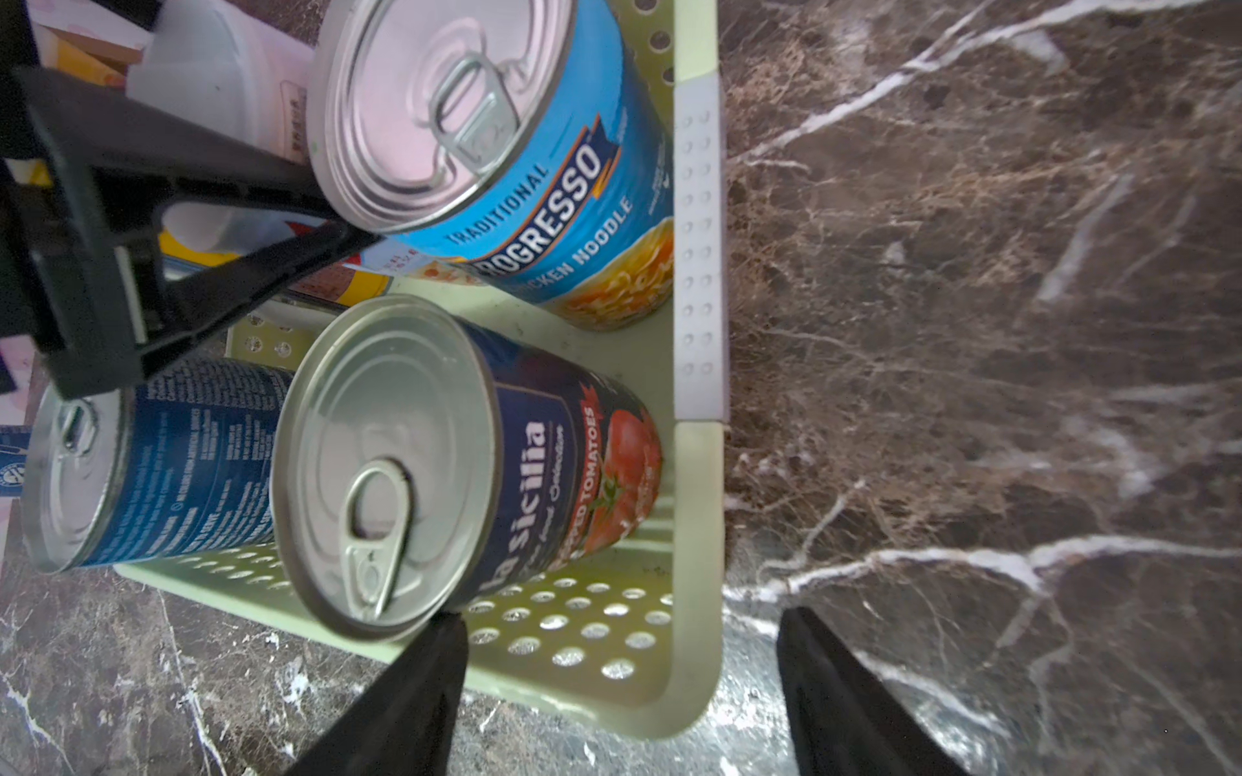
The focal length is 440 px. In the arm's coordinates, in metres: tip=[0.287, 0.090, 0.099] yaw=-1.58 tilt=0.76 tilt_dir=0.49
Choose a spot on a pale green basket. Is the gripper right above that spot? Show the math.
Pale green basket: at (597, 642)
Spot straight below the gripper: (710, 564)
Error right in the image ≈ -0.021 m
Error up in the image ≈ -0.012 m
Image right, in the arm's axes = (cos(yaw), sin(yaw)) = (cos(-1.58), sin(-1.58)) = (-0.009, -1.000)
Image up, in the arm's axes = (-sin(yaw), cos(yaw)) = (1.000, -0.009)
Move = error right × image right + error up × image up = -0.021 × (-0.009, -1.000) + (-0.012) × (1.000, -0.009) = (-0.012, 0.021) m
Target = tip + move = (0.287, 0.090) + (-0.012, 0.021) = (0.275, 0.111) m
Length of the move = √((-0.012)² + 0.021²) = 0.024 m
Lined up (within 0.02 m)? 0.024 ≥ 0.02, so no
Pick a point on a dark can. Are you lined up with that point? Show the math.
Dark can: at (468, 464)
Spot straight below the gripper: (710, 564)
Error right in the image ≈ -0.027 m
Error up in the image ≈ 0.035 m
Image right, in the arm's axes = (cos(yaw), sin(yaw)) = (cos(-1.58), sin(-1.58)) = (-0.009, -1.000)
Image up, in the arm's axes = (-sin(yaw), cos(yaw)) = (1.000, -0.009)
Move = error right × image right + error up × image up = -0.027 × (-0.009, -1.000) + 0.035 × (1.000, -0.009) = (0.035, 0.027) m
Target = tip + move = (0.287, 0.090) + (0.035, 0.027) = (0.322, 0.117) m
Length of the move = √(0.035² + 0.027²) = 0.044 m
Lined up (within 0.02 m)? 0.044 ≥ 0.02, so no
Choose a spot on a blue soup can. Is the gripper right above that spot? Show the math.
Blue soup can: at (149, 462)
Spot straight below the gripper: (710, 564)
Error right in the image ≈ -0.176 m
Error up in the image ≈ 0.035 m
Image right, in the arm's axes = (cos(yaw), sin(yaw)) = (cos(-1.58), sin(-1.58)) = (-0.009, -1.000)
Image up, in the arm's axes = (-sin(yaw), cos(yaw)) = (1.000, -0.009)
Move = error right × image right + error up × image up = -0.176 × (-0.009, -1.000) + 0.035 × (1.000, -0.009) = (0.037, 0.176) m
Target = tip + move = (0.287, 0.090) + (0.037, 0.176) = (0.324, 0.266) m
Length of the move = √(0.037² + 0.176²) = 0.180 m
Lined up (within 0.02 m)? 0.180 ≥ 0.02, so no
